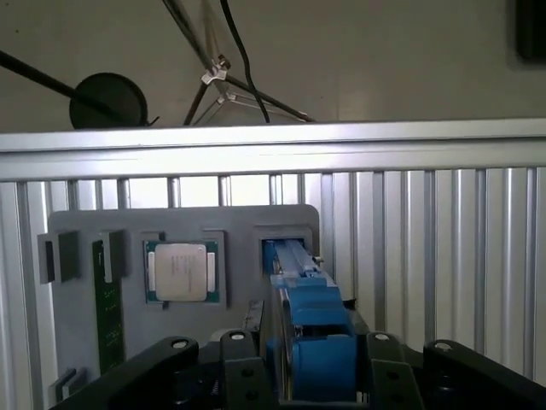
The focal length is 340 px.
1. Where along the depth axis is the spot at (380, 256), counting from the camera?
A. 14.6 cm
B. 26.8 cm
B.
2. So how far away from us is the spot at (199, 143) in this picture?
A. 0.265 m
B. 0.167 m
A.
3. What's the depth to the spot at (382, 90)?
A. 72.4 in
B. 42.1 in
B.
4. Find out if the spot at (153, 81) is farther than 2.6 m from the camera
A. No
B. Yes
A.
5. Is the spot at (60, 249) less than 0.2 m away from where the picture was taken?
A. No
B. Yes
A.
